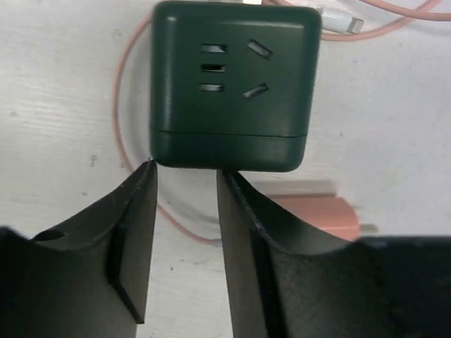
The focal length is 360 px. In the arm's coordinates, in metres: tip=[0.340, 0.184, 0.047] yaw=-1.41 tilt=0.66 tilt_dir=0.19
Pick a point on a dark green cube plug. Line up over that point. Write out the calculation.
Dark green cube plug: at (232, 86)
Going straight down, the gripper lands at: (188, 149)
Offset right in the picture ≈ 0.016 m
Offset up in the picture ≈ 0.038 m
Picture right, in the arm's axes = (cos(yaw), sin(yaw)) = (cos(-1.41), sin(-1.41)) = (0.160, -0.987)
Picture up, in the arm's axes = (-sin(yaw), cos(yaw)) = (0.987, 0.160)
Move = offset right × picture right + offset up × picture up = 0.016 × (0.160, -0.987) + 0.038 × (0.987, 0.160) = (0.040, -0.010) m
New position = tip + move = (0.340, 0.184) + (0.040, -0.010) = (0.380, 0.174) m
Distance to move = √(0.040² + (-0.010)²) = 0.041 m
Lined up before the move (within 0.02 m)? 0.041 ≥ 0.02, so no
